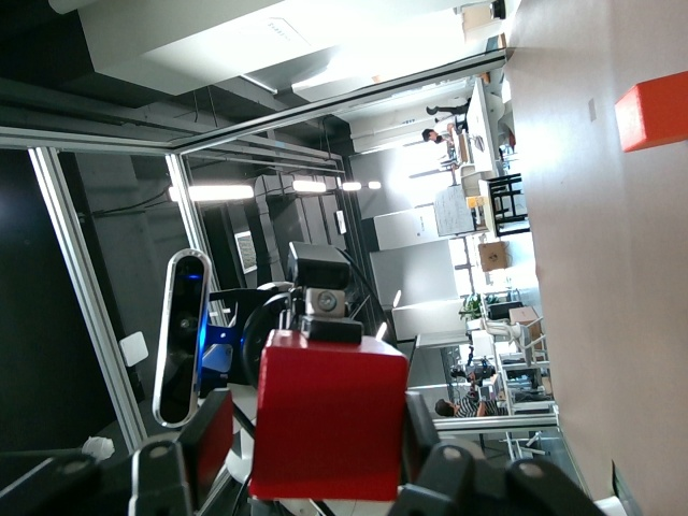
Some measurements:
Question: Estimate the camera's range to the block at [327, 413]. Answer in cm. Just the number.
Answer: 15.8

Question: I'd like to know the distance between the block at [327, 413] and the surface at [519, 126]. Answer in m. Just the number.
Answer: 1.220

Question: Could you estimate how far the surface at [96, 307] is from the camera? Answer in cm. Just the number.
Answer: 114.6

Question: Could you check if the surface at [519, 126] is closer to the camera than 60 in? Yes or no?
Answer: Yes.

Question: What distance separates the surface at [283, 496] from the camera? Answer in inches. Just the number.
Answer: 6.1

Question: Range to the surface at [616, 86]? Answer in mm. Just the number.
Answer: 493

